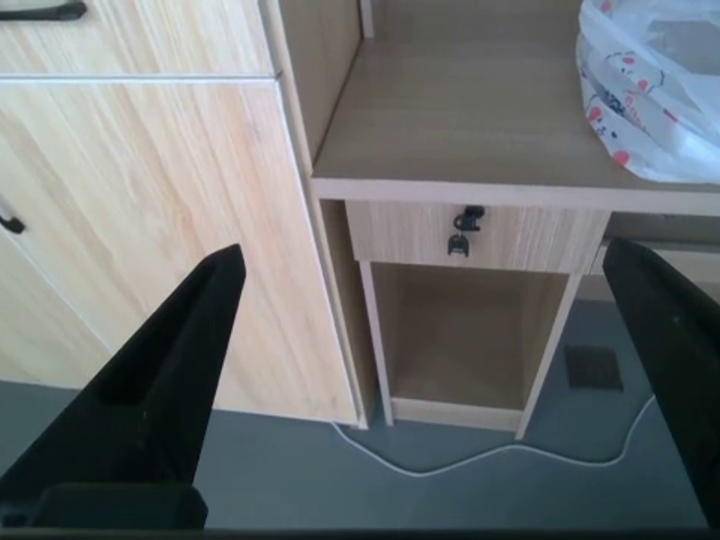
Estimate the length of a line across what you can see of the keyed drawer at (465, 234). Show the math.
Physical size ≈ 27.9 cm
Edges: (351, 229), (599, 242)
Size in pixels = √((599 − 351)² + (242 − 229)²) = 248 px
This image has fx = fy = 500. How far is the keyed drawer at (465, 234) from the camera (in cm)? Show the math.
Distance = focal length × physical size / size in pixels = 500 × 27.9 / 248 = 56.2 cm
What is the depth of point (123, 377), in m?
0.090
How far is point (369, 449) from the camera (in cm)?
101.1
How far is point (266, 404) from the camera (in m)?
0.945
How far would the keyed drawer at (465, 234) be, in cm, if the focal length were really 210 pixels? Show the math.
Distance = focal length × physical size / size in pixels = 210 × 27.9 / 248 = 23.6 cm
